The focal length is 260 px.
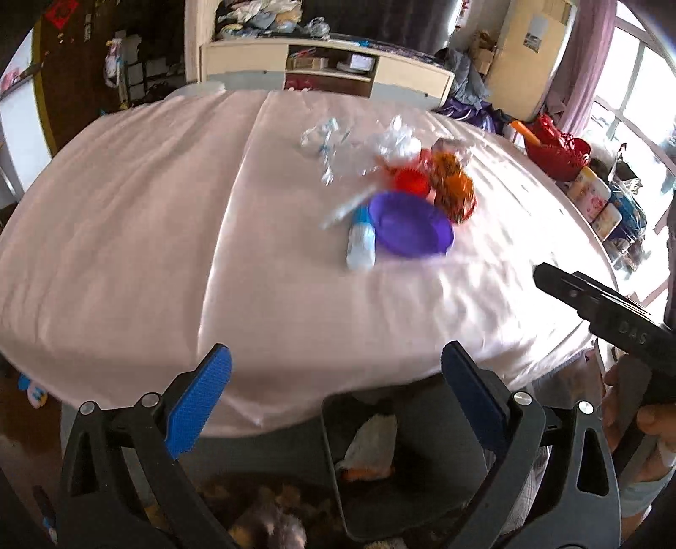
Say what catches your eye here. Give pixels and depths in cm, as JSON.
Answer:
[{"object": "purple bowl", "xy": [410, 223], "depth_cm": 22.2}, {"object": "small white-blue bottle", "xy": [361, 243], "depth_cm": 17.6}, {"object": "dark bin", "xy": [380, 460], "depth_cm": 37.9}, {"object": "low cabinet", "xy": [320, 68], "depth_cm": 118.8}, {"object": "red-orange snack wrapper", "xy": [454, 188], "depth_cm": 21.6}, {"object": "pink cloth", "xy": [126, 210], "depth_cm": 17.6}]

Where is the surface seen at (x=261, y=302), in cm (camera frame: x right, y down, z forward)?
(-4.7, 1.9, 15.3)

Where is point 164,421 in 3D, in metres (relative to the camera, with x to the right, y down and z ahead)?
(-0.053, 0.046, 0.056)

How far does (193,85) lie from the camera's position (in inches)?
36.84

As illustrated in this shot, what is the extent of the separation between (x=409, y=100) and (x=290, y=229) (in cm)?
155.1

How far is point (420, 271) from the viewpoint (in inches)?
7.49

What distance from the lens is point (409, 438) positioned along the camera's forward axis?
382 millimetres

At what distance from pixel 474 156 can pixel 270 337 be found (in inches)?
16.78

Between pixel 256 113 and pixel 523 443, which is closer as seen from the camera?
pixel 523 443

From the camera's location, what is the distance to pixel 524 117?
4.203ft

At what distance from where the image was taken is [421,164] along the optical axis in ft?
0.75

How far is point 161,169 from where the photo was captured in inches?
8.56

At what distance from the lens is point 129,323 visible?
12.3 cm

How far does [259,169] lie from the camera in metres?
0.23

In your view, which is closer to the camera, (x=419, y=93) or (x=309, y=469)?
(x=309, y=469)

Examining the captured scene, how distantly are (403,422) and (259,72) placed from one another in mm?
1615

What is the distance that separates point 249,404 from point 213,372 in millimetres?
61

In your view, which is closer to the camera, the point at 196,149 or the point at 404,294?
the point at 404,294
